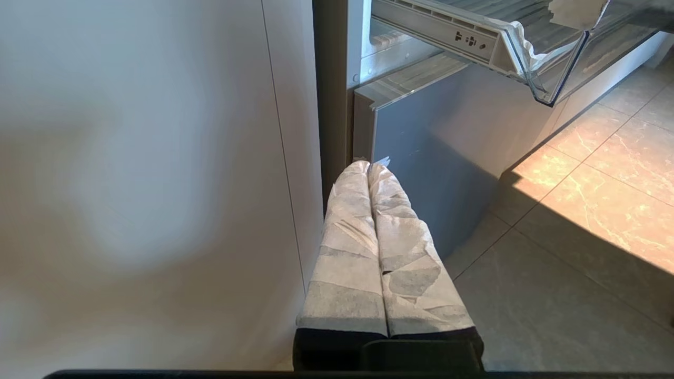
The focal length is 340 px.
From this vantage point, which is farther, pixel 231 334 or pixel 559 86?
pixel 231 334

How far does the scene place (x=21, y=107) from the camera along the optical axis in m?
0.282

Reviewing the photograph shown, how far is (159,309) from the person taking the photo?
52.9 cm

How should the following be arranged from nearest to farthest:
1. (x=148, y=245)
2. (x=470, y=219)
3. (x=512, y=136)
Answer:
(x=148, y=245), (x=512, y=136), (x=470, y=219)

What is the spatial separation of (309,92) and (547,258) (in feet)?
3.841

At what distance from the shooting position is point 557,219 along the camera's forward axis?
54.19 inches

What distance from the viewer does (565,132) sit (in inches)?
70.35

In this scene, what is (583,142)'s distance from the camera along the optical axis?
1.727m

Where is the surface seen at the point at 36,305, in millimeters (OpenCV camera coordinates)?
(-339, 128, 390)

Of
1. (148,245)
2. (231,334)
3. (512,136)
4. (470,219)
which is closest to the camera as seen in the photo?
(148,245)

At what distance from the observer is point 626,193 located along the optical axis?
1472mm

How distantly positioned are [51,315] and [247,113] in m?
0.337

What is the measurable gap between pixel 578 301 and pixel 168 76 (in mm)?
1332

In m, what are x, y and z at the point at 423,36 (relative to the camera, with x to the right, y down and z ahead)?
(0.115, -0.207, 0.454)

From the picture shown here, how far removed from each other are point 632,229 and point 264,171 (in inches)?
59.65

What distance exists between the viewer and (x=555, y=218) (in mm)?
1377

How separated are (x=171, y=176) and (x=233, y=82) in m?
0.134

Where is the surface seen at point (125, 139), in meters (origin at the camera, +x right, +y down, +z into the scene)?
(-0.215, -0.054, 0.351)

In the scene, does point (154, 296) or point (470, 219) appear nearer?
point (154, 296)

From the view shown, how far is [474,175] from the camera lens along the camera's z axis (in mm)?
903

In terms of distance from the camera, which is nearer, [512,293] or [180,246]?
[180,246]

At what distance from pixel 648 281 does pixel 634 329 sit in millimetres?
220

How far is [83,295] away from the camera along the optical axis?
425 mm
